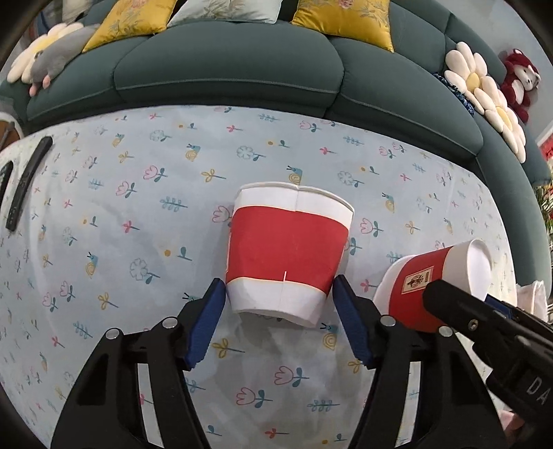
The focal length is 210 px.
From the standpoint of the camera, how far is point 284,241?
0.120m

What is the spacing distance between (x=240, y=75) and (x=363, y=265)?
0.540m

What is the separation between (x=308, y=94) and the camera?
1.651 feet

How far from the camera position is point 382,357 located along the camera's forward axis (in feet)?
0.188

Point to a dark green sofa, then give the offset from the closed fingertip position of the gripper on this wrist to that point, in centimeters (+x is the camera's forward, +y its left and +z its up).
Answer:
[225, 66], offset (30.2, 13.6, 45.0)

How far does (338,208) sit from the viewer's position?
137 mm

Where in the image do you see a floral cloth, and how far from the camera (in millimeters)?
[145,214], 148 millimeters

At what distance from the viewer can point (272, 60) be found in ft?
1.434

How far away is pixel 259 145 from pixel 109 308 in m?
0.194

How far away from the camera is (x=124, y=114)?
0.189 meters

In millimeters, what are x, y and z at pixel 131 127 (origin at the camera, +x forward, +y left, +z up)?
(181, 165, 110)

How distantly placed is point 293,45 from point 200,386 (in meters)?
0.716

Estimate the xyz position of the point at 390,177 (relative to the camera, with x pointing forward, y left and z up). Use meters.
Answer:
(0.204, -0.122, 0.051)

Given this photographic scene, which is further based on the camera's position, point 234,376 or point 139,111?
point 139,111

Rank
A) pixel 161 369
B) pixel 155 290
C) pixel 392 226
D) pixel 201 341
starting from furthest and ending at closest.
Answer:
pixel 392 226
pixel 155 290
pixel 201 341
pixel 161 369

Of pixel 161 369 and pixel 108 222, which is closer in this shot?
pixel 161 369

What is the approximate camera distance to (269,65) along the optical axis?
17.40 inches

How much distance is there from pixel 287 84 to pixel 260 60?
10.0cm

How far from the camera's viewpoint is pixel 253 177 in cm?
17.8
